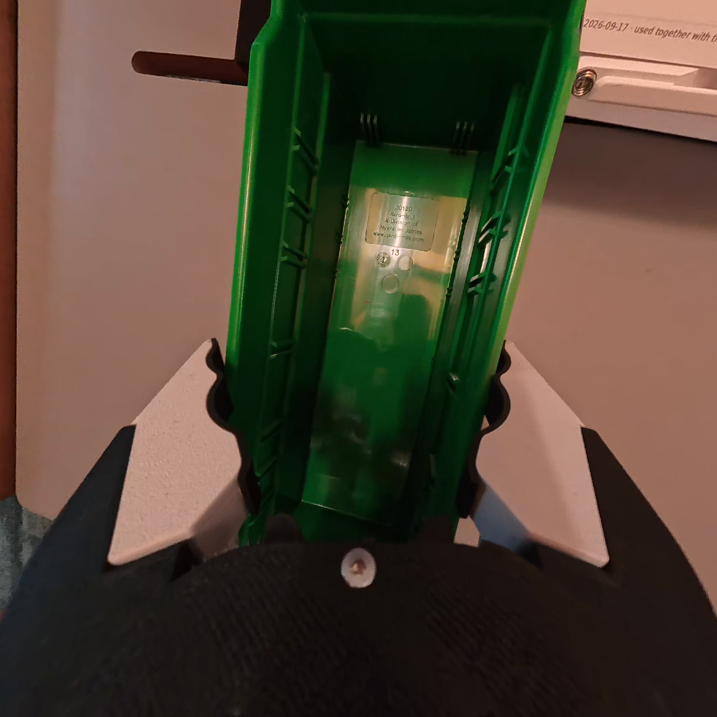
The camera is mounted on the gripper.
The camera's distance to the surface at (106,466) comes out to 70mm.
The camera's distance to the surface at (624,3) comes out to 138mm.
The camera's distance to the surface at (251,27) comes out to 287mm.
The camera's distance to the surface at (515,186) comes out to 114mm.
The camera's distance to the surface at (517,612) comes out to 45mm.
